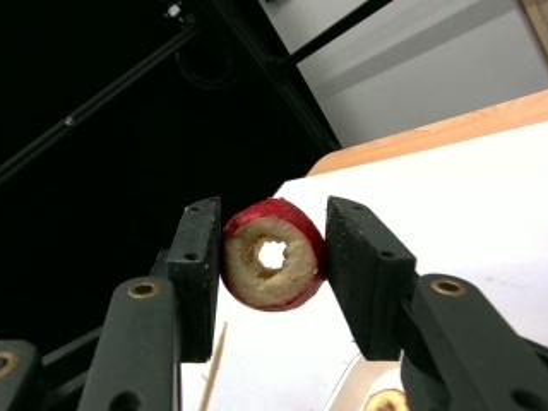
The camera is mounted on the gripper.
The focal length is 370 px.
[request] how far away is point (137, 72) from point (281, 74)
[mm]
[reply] 575 millimeters
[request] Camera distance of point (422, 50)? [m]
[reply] 1.560 meters
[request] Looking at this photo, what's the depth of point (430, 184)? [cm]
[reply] 37.8 centimeters
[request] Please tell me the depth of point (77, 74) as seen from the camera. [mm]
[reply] 1194 millimeters
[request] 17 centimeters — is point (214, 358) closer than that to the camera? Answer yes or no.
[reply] no
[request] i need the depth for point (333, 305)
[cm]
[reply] 32.6 centimeters
